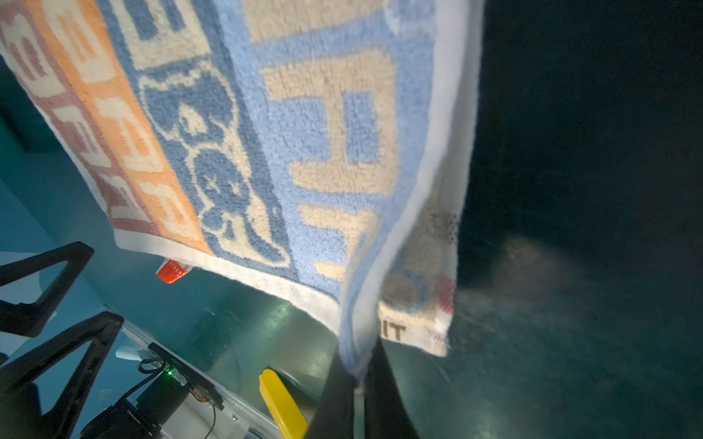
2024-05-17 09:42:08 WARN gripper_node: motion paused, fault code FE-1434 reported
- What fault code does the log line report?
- FE-1434
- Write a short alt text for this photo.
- A robot gripper holds the edge of a colourful patterned towel above a dark green surface.
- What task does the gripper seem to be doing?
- Lifting or folding a towel
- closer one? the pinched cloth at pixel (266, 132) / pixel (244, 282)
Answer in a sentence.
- The nearer to the camera, of the pinched cloth at pixel (266, 132) and pixel (244, 282), is the pinched cloth at pixel (266, 132).
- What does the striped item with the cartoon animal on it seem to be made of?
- Terry cloth
